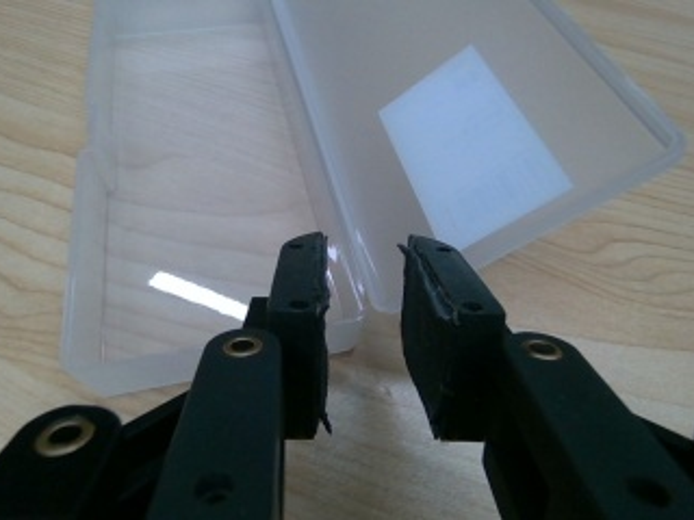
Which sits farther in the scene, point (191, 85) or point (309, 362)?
point (191, 85)

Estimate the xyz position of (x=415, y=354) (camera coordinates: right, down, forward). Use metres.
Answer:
(0.013, 0.018, 0.093)

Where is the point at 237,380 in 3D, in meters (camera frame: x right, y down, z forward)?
(-0.015, 0.016, 0.063)

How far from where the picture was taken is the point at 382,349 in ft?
0.431

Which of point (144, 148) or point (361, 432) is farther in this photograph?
point (144, 148)

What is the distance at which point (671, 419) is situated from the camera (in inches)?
5.01

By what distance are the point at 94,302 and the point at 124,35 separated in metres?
0.137

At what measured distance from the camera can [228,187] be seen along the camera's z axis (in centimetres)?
16.0

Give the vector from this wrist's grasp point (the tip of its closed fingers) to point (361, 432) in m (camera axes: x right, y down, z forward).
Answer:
(0.000, 0.037, 0.006)

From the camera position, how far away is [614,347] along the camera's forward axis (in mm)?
138

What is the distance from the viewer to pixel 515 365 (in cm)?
6.8

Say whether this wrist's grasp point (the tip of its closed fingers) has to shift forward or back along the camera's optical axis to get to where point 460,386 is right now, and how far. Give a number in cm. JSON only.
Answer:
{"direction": "back", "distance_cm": 3.5}

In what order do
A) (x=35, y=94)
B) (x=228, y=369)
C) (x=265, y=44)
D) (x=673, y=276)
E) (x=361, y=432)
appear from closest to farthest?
(x=228, y=369)
(x=361, y=432)
(x=673, y=276)
(x=35, y=94)
(x=265, y=44)

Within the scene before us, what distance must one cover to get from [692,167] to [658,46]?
0.084 meters

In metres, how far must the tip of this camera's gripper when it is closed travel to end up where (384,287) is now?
0.020

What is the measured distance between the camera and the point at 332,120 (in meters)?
0.180

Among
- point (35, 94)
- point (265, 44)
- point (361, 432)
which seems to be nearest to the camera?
point (361, 432)

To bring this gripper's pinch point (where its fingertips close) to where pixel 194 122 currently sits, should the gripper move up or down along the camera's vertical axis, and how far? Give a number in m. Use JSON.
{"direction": "up", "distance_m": 0.059}

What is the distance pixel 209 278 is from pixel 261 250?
18 millimetres

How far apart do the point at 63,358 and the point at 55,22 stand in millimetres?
169

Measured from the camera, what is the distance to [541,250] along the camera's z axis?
155mm

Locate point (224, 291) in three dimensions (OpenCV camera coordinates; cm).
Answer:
(-3.6, 0.9, 13.7)

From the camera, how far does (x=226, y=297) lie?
0.447ft

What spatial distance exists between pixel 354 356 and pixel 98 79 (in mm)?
155

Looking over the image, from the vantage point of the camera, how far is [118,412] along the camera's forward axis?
4.12 inches

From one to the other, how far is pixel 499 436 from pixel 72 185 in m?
0.152

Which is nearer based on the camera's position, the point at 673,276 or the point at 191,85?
the point at 673,276
